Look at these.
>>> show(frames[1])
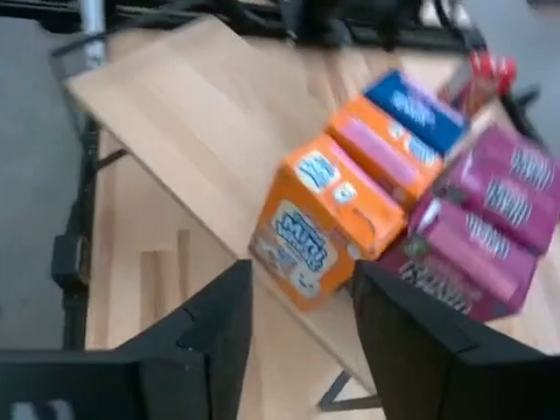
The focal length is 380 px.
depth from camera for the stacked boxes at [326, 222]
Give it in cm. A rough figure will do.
22 cm
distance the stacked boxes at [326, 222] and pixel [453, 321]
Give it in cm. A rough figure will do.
15 cm
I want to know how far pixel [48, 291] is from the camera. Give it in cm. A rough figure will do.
115 cm
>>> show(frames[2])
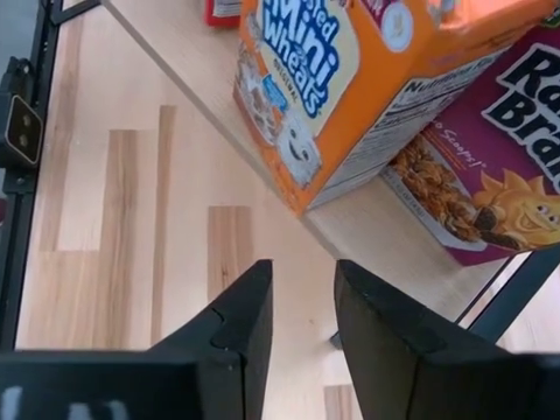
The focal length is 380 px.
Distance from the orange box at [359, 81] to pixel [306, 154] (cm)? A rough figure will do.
5 cm
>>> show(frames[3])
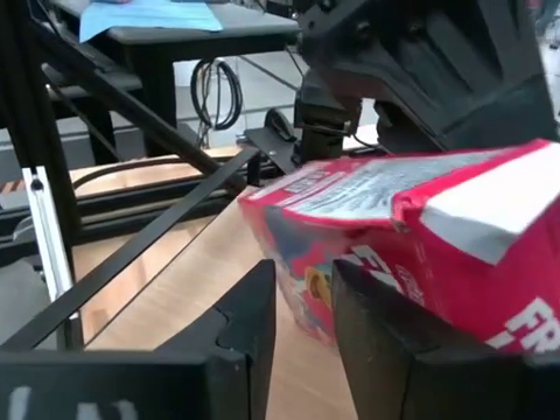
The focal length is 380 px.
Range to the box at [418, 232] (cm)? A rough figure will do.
8 cm
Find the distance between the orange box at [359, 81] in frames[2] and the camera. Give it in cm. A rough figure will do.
10 cm
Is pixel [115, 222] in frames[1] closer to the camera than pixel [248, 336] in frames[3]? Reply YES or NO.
NO
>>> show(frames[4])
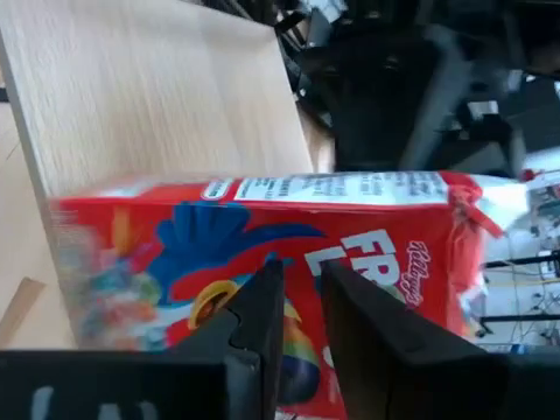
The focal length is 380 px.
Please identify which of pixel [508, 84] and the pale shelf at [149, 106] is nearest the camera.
Pixel [508, 84]
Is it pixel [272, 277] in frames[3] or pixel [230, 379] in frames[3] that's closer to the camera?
Pixel [230, 379] in frames[3]
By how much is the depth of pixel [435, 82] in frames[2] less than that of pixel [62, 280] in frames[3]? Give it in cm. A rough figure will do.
24 cm
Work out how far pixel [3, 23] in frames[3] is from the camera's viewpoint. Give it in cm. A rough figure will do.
29 cm
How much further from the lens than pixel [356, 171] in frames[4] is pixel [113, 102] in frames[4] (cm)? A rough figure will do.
3 cm
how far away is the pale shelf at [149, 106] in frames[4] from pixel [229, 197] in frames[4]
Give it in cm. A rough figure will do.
10 cm
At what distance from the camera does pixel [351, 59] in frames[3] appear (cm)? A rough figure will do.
12 cm
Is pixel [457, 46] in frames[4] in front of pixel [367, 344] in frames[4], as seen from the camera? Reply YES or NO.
NO
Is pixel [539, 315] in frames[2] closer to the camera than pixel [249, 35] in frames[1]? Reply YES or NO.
YES
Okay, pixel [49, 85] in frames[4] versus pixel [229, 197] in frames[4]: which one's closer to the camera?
Pixel [229, 197] in frames[4]
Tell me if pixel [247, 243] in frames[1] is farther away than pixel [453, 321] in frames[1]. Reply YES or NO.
YES
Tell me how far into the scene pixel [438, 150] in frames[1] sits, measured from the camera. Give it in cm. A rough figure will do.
25 cm
